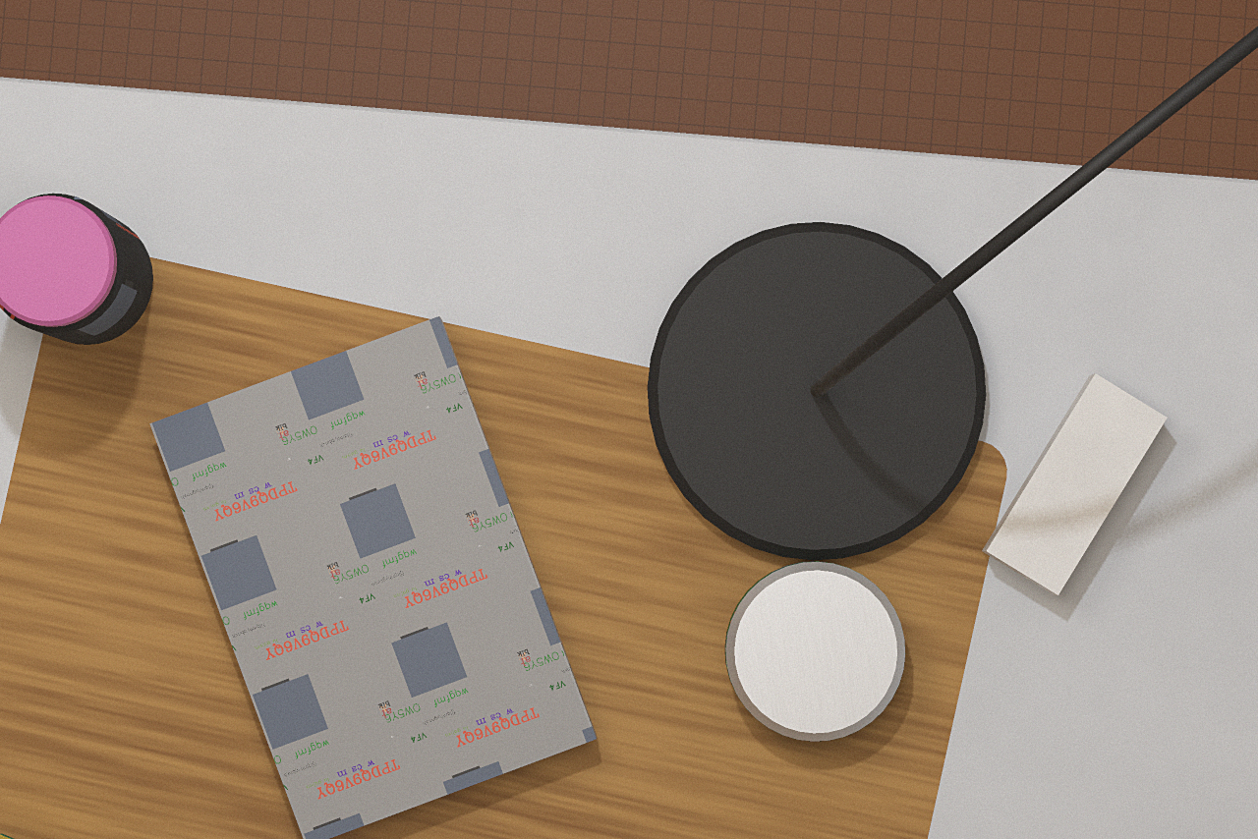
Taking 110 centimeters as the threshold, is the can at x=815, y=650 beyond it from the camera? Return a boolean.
true
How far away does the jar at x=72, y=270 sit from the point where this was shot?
~200 centimeters
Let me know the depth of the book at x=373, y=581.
~212 centimeters
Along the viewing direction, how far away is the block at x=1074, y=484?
~211 centimeters
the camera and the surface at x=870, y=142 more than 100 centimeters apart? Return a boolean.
true
